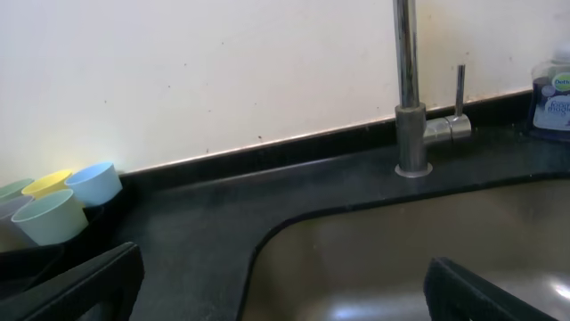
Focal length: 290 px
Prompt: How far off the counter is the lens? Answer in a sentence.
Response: The camera is 9.3 inches above the counter.

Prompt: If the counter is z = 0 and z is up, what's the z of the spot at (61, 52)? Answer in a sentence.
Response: Relative to the counter, the height of the spot at (61, 52) is 10.2 inches.

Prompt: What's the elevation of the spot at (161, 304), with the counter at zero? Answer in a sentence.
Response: Relative to the counter, the height of the spot at (161, 304) is 0.0 inches.

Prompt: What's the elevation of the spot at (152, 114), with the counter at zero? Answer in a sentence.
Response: Relative to the counter, the height of the spot at (152, 114) is 5.2 inches.

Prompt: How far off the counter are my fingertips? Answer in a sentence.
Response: The tool tip's height over the counter is 6.3 inches.

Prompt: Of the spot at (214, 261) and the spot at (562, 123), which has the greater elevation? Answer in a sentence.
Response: The one that's higher is the spot at (562, 123).

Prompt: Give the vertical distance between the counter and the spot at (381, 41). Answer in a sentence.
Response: Measured up from the counter, the spot at (381, 41) is at 6.3 inches.

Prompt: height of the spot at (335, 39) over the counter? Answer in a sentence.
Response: The spot at (335, 39) is 7.0 inches above the counter.

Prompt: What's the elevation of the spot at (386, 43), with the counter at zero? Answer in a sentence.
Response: Measured up from the counter, the spot at (386, 43) is at 6.1 inches.

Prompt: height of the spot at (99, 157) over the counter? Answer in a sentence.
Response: Measured up from the counter, the spot at (99, 157) is at 3.2 inches.

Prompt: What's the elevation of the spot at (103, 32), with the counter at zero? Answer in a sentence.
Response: The spot at (103, 32) is 10.6 inches above the counter.

